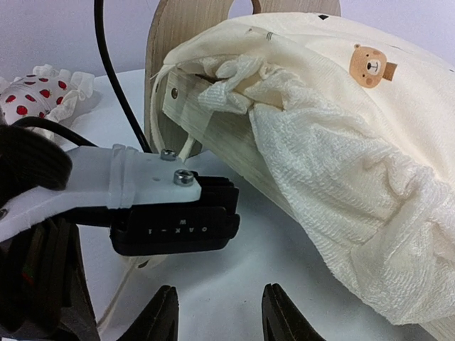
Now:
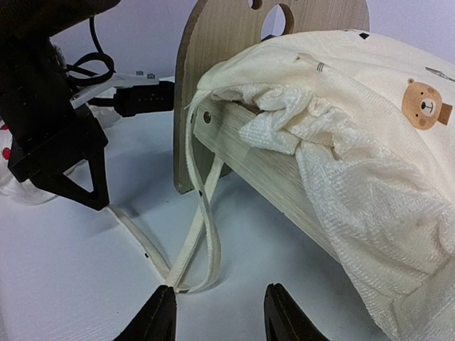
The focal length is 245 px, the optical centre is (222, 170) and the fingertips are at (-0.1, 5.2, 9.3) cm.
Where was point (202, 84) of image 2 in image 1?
[168, 59]
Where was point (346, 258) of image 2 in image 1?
[296, 205]
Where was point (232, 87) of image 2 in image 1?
[194, 60]
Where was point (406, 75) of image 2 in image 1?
[354, 42]
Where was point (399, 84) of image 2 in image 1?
[347, 50]
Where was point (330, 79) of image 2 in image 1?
[278, 45]
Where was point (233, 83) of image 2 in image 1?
[194, 56]
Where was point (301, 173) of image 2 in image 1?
[253, 130]
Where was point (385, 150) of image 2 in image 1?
[330, 104]
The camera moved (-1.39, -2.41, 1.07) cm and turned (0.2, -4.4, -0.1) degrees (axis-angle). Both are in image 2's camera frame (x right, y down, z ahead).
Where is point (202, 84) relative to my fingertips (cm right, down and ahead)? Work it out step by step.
Match in image 1: (168, 59)
Lens distortion: too large to triangulate
Estimated depth: about 16.0 cm
Right of the camera: about -1.3 cm
Down from the camera: about -5.9 cm
From the fingertips = (right, down, depth) - fingertips = (-1.3, -5.9, 16.0) - (-0.1, 5.2, 9.3) = (-1.2, -11.1, 6.7) cm
If I closed now, would that point be between the fingertips? no
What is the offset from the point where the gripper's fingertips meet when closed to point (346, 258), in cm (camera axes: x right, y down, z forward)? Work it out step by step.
Match in image 1: (296, 205)
Lens distortion: too large to triangulate
Estimated depth: about 10.2 cm
Right of the camera: about 5.9 cm
Down from the camera: about 4.2 cm
From the fingertips = (right, down, depth) - fingertips = (5.9, 4.2, 10.2) - (-0.1, 5.2, 9.3) = (6.0, -1.0, 0.9) cm
If I closed now, would that point be between the fingertips? no
